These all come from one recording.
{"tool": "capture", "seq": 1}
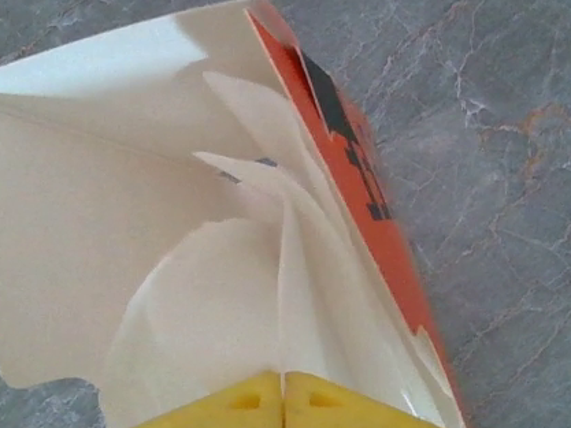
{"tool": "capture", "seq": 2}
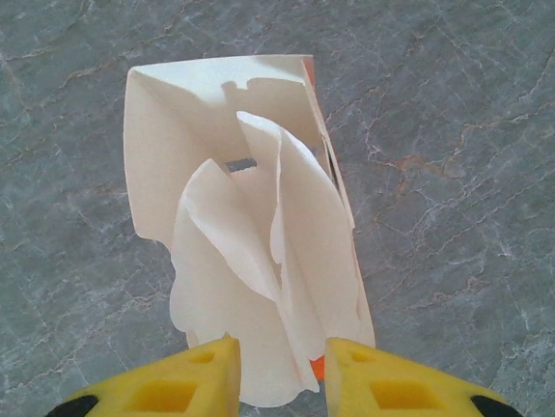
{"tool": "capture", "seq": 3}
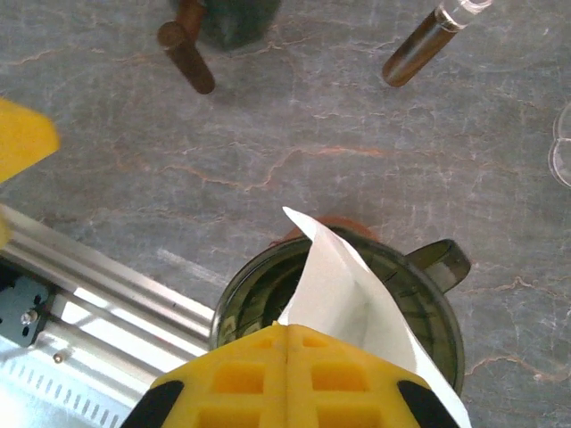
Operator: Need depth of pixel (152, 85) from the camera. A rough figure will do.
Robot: 32 centimeters
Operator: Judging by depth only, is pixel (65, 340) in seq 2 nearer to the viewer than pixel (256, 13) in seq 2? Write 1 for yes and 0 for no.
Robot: 1
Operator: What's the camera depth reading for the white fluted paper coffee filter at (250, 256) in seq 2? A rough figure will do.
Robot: 12 centimeters
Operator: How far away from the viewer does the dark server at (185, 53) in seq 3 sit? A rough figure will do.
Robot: 23 centimeters
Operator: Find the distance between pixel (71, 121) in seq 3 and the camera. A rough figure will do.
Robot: 33 centimeters
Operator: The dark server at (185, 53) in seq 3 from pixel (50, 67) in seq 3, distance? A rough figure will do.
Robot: 19 centimeters
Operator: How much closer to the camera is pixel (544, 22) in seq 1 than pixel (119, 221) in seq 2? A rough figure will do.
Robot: 4 centimeters
